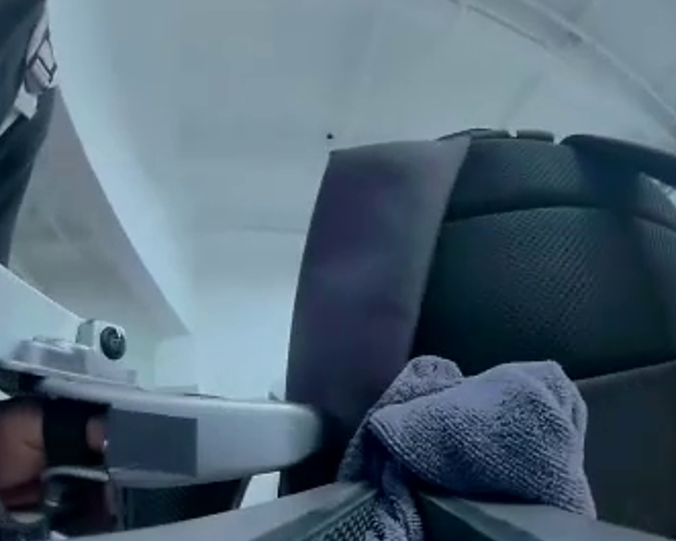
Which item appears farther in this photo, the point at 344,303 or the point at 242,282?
the point at 242,282

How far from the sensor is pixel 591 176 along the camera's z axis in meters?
0.144

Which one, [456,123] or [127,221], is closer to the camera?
[127,221]

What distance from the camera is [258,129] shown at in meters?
2.674

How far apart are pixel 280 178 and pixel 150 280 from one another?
1.581 m

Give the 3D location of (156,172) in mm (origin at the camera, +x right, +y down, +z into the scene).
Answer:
(-1336, -744, 2199)

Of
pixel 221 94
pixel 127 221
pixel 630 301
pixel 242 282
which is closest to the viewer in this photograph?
pixel 630 301

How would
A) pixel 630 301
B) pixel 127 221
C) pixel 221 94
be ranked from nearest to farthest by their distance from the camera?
1. pixel 630 301
2. pixel 127 221
3. pixel 221 94

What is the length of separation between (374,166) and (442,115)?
2.957m

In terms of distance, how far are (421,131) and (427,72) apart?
0.578m

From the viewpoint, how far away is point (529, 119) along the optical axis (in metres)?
2.585

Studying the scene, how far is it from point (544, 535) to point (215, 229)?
3.851 m

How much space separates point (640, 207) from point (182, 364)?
3.292 meters

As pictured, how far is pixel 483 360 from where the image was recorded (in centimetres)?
12.5

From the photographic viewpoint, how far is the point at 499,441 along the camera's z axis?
0.077 metres

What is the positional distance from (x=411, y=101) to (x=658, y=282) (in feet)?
9.365

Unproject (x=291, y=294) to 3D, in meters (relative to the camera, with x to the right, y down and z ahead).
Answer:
(-0.527, 0.266, 3.496)

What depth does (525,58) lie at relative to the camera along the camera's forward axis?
6.826 ft

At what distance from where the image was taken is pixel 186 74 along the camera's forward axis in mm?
2177

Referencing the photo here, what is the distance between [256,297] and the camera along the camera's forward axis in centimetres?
340.4

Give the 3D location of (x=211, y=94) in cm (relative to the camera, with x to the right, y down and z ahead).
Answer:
(-102.1, -139.8, 235.2)

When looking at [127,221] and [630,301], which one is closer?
[630,301]

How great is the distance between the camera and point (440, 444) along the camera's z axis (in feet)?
0.273
